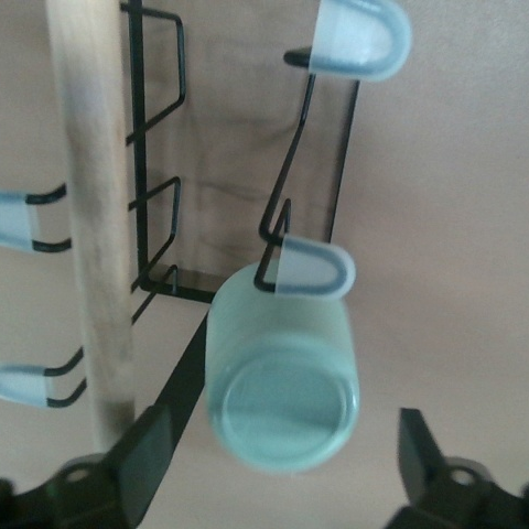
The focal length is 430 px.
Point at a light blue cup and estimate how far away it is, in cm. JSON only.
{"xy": [281, 363], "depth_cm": 13.8}
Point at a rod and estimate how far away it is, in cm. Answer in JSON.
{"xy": [85, 35], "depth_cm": 8.3}
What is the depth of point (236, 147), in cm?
26.7
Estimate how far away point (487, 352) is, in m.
0.32
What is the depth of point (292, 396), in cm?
14.2
